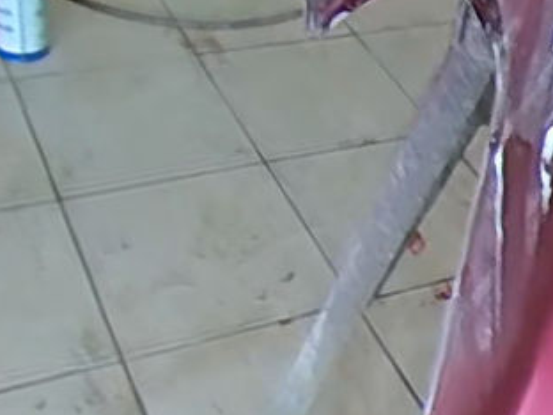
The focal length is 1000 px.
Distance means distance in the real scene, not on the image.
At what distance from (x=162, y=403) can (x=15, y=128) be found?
50.3 centimetres

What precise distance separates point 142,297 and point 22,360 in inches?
6.32

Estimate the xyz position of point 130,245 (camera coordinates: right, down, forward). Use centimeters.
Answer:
(-18.4, 4.8, 127.7)

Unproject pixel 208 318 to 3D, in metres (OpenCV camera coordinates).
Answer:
(-0.082, 0.133, 1.209)

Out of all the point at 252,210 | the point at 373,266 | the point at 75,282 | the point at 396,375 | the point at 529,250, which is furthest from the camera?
the point at 252,210

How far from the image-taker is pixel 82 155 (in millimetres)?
1406

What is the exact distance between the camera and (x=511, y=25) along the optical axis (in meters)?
0.45

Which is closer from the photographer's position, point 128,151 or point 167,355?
point 167,355

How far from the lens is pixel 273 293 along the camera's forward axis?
4.094 feet

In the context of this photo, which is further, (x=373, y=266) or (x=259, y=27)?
(x=259, y=27)

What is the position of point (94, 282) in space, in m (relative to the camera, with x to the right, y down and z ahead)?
(-0.220, 0.091, 1.227)

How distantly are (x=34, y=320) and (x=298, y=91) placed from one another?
623 mm

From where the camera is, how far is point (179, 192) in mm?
1374

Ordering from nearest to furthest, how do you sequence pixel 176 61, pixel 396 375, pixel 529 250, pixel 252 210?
pixel 529 250 → pixel 396 375 → pixel 252 210 → pixel 176 61

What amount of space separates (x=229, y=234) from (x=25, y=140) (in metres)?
0.33

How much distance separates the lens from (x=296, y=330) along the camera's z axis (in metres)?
1.20

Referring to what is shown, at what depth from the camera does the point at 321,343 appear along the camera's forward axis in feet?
2.37

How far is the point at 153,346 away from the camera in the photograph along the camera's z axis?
1168 millimetres

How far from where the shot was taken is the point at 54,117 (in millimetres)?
1455

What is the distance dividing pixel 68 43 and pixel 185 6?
218 millimetres

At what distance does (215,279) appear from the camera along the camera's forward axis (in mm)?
1251

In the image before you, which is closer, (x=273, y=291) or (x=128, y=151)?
(x=273, y=291)

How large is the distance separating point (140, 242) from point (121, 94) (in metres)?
0.34
